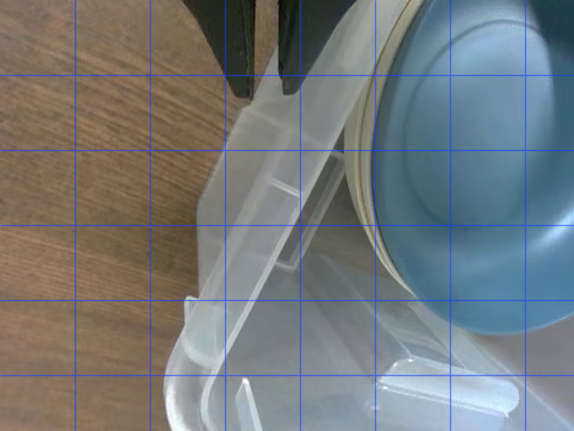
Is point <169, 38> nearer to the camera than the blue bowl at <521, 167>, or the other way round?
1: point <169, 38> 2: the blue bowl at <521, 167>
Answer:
1
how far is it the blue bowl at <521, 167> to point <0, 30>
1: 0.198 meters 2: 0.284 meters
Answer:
2
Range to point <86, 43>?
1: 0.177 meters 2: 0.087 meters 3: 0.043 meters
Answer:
1
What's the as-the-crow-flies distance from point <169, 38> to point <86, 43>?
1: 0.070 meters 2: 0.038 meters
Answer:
2
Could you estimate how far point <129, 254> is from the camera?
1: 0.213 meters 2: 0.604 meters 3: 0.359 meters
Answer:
1
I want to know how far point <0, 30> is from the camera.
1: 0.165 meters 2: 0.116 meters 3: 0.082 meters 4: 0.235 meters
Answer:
1
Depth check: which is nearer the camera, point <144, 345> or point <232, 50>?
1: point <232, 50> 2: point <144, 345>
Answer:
1
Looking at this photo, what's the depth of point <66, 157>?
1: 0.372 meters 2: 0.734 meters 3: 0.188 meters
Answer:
3
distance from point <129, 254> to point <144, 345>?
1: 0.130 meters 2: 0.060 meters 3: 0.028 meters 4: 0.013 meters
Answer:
2
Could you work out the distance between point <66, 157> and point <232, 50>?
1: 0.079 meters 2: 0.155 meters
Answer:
2
